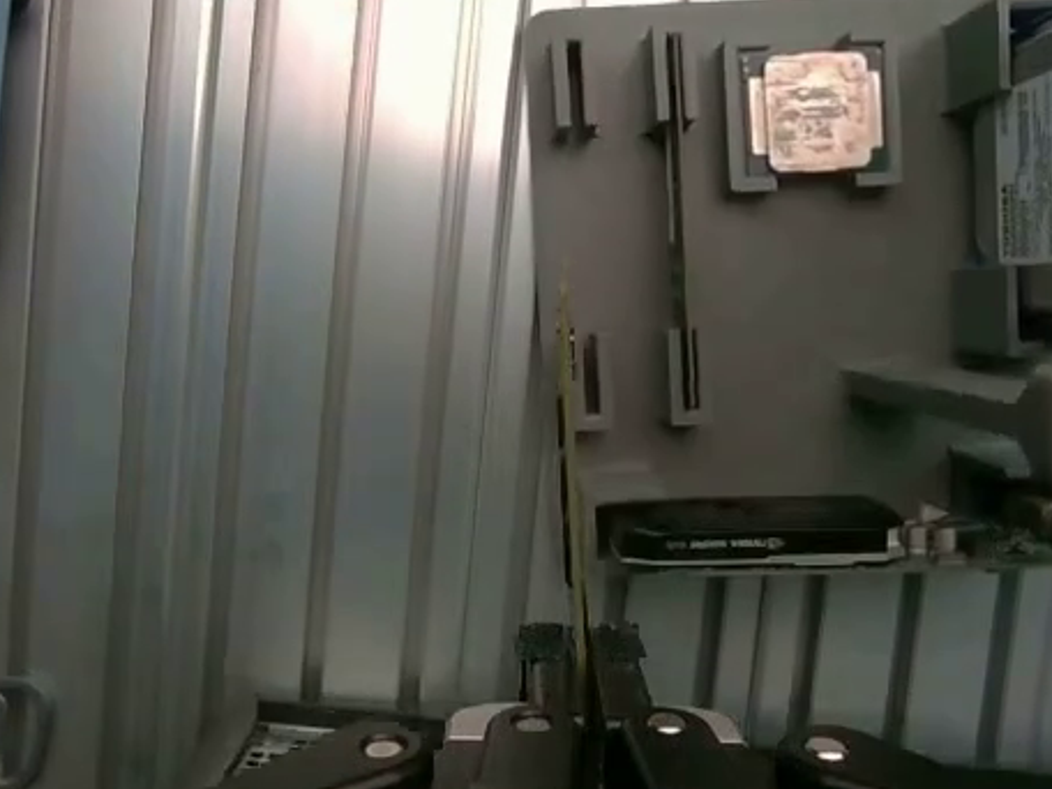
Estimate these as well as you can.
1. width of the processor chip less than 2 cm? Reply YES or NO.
NO
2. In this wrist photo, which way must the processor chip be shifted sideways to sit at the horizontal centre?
left
